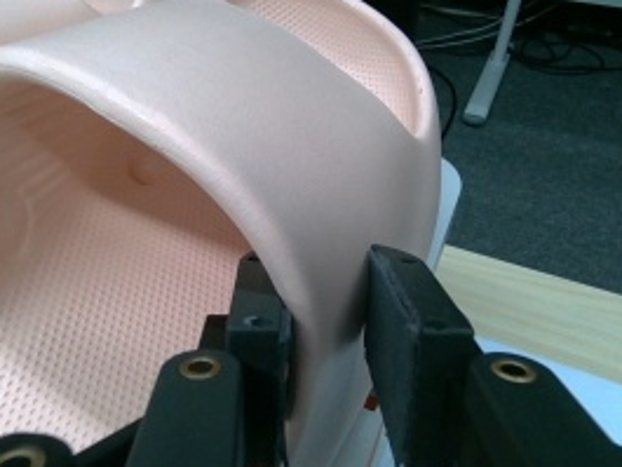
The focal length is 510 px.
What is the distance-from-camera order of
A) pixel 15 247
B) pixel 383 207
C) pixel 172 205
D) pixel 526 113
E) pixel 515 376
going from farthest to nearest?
1. pixel 526 113
2. pixel 172 205
3. pixel 15 247
4. pixel 383 207
5. pixel 515 376

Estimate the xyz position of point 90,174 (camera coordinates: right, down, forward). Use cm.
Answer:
(-7.7, -2.1, 17.4)

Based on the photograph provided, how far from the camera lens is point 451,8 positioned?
6.952 feet

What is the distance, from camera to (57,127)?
0.505ft

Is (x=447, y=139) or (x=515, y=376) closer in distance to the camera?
(x=515, y=376)

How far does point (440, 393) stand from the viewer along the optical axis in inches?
2.92

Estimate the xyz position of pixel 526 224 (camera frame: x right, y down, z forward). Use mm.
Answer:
(552, -23, 1351)

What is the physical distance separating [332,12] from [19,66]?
0.459 feet

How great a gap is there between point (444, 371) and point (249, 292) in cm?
3.3

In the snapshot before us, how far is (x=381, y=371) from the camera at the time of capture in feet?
0.290

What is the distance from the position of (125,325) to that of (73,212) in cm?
4.3

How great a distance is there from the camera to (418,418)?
0.246ft

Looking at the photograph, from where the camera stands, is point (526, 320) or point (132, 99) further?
point (526, 320)

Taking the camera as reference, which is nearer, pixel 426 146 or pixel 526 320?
pixel 426 146

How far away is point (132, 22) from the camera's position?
10.4cm

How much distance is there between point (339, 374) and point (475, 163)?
1.508 meters

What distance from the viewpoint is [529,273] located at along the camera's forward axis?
42.5 centimetres

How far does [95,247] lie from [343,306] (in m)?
0.114

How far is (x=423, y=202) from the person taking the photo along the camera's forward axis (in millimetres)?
164

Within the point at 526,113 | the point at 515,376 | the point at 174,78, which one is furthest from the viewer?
the point at 526,113

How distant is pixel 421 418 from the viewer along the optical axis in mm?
75

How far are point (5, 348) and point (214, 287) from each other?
0.069m

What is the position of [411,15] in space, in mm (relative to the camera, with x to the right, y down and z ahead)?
(279, -610, 1462)
